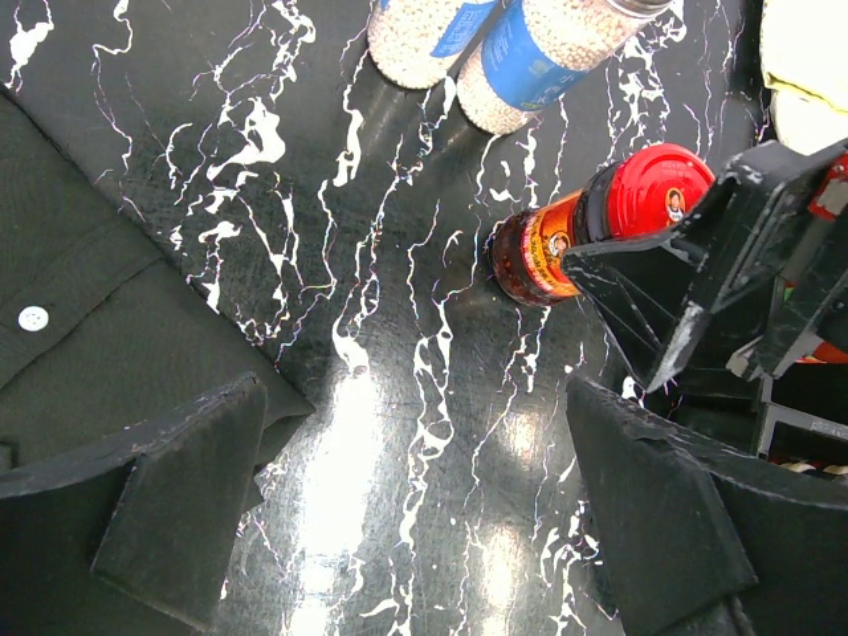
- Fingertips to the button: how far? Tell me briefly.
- 20.1 centimetres away.
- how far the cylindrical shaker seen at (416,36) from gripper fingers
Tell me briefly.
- About 23.1 centimetres.
